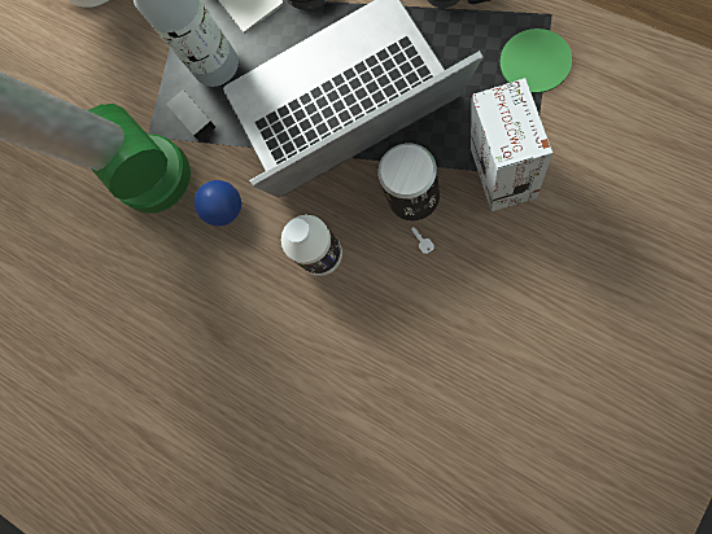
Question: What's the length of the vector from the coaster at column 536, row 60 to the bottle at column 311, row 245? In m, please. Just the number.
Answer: 0.431

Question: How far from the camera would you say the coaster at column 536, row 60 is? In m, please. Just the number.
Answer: 0.886

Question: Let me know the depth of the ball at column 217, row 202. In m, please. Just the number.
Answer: 0.861

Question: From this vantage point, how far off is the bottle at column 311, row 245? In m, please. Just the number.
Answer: 0.778

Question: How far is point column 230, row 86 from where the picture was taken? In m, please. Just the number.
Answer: 0.954

